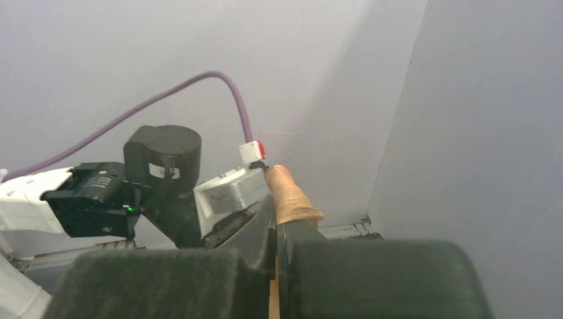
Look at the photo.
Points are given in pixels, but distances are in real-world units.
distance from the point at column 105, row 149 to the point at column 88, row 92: 13.5 centimetres.
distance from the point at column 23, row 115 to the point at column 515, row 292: 99.9 centimetres.
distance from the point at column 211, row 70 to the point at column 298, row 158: 32.9 centimetres.
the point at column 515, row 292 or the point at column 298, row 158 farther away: The point at column 298, row 158.
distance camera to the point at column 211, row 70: 61.8 centimetres.
